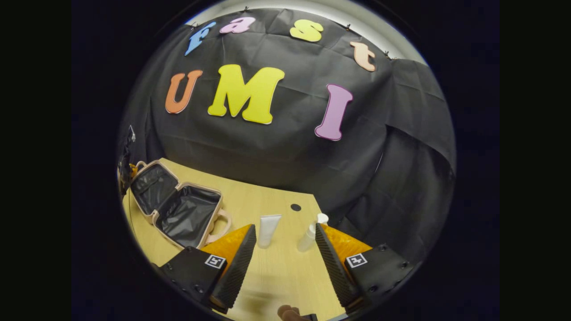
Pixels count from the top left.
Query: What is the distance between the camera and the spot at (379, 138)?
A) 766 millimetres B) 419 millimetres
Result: A) 766 millimetres
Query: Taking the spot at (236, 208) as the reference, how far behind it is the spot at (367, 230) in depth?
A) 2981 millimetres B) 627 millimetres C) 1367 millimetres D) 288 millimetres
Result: D) 288 millimetres
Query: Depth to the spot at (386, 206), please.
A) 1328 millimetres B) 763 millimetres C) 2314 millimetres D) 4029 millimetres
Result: B) 763 millimetres
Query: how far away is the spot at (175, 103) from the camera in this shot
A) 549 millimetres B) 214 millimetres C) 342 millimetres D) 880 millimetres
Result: A) 549 millimetres
